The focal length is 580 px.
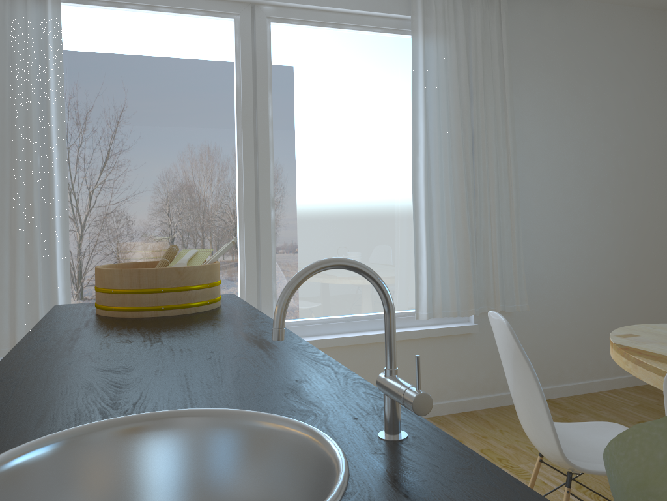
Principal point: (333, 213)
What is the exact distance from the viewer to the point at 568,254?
3.91 metres

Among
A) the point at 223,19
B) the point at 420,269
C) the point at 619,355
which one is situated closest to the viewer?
the point at 619,355

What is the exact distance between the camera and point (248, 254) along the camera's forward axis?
3.25 meters

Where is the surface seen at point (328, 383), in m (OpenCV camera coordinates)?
(-0.01, 0.27, 0.92)

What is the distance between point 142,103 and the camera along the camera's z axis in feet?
10.2

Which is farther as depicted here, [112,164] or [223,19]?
[223,19]

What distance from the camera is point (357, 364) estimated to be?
339 centimetres

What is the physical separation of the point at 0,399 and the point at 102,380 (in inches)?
5.9

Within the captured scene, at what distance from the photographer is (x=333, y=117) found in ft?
11.4

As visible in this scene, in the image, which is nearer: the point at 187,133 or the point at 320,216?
the point at 187,133

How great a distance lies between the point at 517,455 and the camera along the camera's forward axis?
2937mm

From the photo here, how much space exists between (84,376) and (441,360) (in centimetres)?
287

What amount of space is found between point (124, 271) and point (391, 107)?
234cm

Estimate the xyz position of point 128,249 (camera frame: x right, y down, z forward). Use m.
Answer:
(-1.09, 0.19, 3.07)

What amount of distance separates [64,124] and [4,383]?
220cm

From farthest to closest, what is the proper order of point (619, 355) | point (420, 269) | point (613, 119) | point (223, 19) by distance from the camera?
point (613, 119) → point (420, 269) → point (223, 19) → point (619, 355)

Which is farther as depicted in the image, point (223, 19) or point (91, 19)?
point (223, 19)

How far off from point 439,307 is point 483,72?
150cm

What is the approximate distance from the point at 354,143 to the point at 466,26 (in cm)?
105

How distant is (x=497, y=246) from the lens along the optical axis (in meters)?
3.60

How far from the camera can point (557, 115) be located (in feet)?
12.8

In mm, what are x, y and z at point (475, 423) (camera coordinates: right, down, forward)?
(839, 1234, 3400)

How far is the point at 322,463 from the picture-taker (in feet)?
2.16
